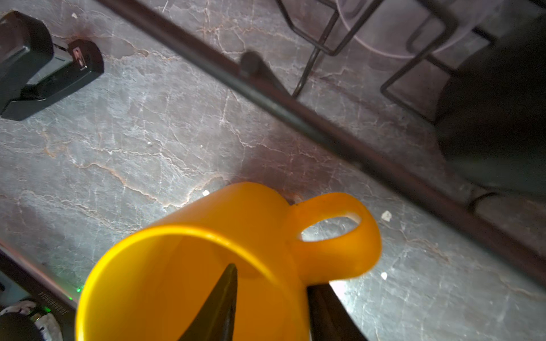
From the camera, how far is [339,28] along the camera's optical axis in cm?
13.7

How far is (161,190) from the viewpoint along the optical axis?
0.168 metres

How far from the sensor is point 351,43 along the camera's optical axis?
13.7 centimetres

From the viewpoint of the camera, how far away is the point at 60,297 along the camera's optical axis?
19.1 centimetres

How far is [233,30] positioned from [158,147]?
0.108m

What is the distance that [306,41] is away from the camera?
14.1cm

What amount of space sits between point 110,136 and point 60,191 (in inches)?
3.00

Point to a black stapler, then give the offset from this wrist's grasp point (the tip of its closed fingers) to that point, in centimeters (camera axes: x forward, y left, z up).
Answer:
[44,68], offset (5.1, 17.4, 12.1)

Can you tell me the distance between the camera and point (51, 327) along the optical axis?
0.178m

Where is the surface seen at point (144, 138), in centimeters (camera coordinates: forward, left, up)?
(16.7, 10.9, 2.3)

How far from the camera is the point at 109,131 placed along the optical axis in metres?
0.171

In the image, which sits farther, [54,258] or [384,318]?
[54,258]

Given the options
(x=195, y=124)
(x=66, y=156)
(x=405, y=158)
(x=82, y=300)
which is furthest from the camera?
(x=66, y=156)

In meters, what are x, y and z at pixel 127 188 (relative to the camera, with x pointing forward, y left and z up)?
(0.173, 0.128, -0.018)

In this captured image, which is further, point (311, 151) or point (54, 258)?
point (54, 258)

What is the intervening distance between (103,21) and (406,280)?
12.44 inches

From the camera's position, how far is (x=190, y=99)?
0.517 ft

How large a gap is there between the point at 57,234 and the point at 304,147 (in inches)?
9.87

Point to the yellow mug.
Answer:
[206,265]
